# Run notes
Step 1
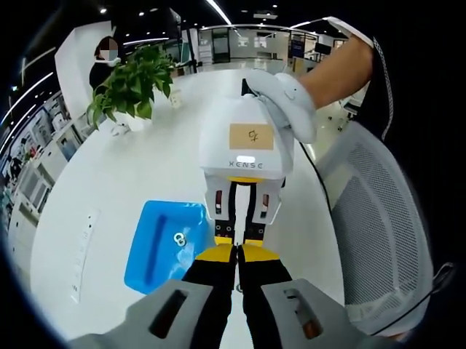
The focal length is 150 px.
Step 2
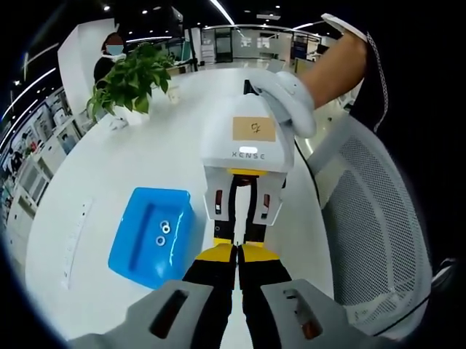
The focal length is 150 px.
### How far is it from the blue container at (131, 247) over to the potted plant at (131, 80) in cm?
48.7 centimetres

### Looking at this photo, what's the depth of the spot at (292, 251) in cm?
22.3 centimetres

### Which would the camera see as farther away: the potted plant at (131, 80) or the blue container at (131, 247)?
the potted plant

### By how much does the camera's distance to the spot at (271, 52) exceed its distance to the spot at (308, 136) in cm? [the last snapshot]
400.1 centimetres

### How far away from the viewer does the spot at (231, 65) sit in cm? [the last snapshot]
417.7 centimetres

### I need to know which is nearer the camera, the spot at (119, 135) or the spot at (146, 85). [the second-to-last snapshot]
the spot at (146, 85)

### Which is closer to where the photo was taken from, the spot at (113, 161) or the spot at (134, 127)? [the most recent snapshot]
the spot at (113, 161)

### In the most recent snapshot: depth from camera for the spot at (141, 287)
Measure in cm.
17.4 centimetres

